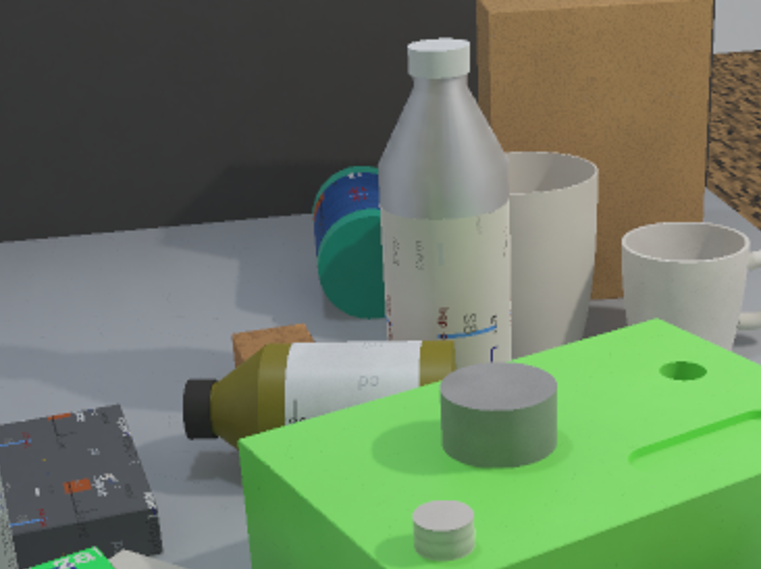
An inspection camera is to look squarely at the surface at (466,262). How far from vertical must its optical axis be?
90°
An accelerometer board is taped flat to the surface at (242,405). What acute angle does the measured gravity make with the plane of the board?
23°
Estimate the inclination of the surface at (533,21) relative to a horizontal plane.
89°
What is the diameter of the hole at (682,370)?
0.8 inches
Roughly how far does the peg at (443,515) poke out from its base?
0.5 inches
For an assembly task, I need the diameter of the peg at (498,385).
1.8 inches
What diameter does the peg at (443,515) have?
0.8 inches
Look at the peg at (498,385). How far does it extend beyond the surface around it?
1.0 inches
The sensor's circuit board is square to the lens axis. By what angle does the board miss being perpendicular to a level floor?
20°
